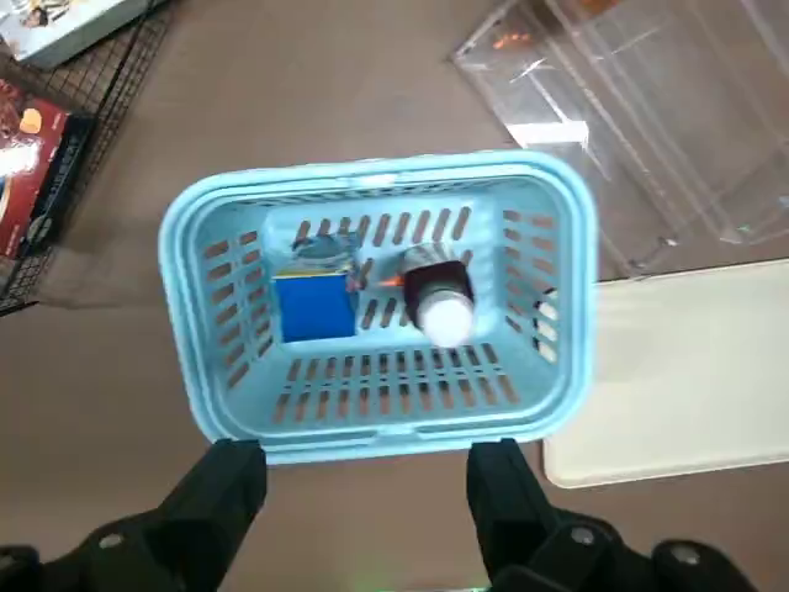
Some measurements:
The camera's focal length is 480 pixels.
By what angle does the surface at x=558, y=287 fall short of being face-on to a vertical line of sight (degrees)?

85

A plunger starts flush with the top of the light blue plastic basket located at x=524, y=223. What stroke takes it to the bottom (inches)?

7.0

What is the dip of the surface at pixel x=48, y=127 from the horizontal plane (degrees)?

2

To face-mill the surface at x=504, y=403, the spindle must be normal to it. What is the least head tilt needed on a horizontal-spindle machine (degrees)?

4

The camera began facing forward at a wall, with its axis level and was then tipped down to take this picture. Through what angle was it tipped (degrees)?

76

